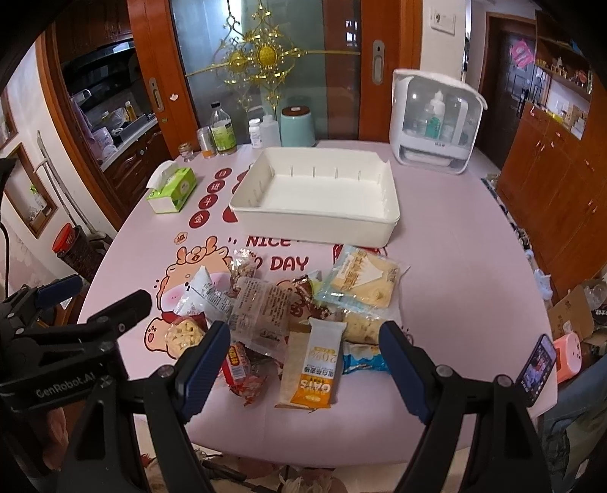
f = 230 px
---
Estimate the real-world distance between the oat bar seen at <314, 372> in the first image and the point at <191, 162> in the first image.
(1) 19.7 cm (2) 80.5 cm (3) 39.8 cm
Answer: (2)
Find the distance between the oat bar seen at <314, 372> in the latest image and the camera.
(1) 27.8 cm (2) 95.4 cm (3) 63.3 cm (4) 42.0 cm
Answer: (1)
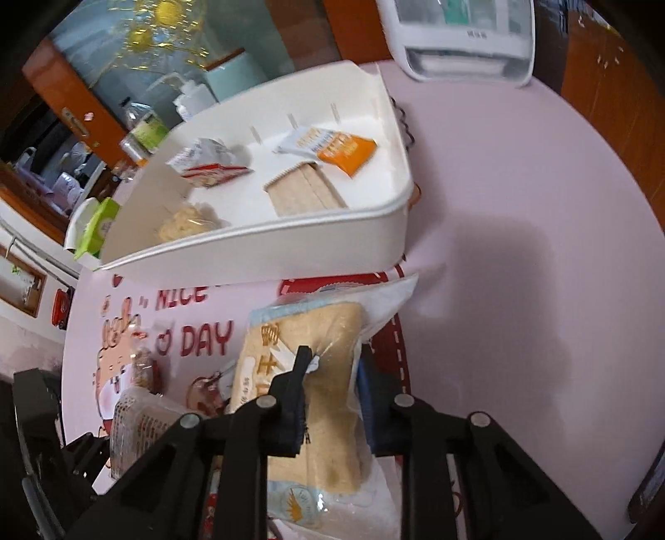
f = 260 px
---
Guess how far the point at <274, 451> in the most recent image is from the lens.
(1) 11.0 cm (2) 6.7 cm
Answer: (2)
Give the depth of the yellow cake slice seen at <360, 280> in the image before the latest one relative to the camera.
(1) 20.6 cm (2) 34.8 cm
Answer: (2)
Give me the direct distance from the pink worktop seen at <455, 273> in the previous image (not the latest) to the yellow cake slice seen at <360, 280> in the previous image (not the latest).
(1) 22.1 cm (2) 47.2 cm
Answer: (1)
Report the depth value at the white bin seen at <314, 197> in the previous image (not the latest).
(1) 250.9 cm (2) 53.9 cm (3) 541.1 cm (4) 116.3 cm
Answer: (2)
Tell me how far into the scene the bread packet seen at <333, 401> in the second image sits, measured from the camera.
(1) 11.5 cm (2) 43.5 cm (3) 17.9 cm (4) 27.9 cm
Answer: (1)
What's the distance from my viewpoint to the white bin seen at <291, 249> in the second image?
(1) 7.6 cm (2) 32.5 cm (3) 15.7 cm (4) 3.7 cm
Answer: (3)
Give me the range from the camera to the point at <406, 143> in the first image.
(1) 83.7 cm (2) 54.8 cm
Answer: (2)
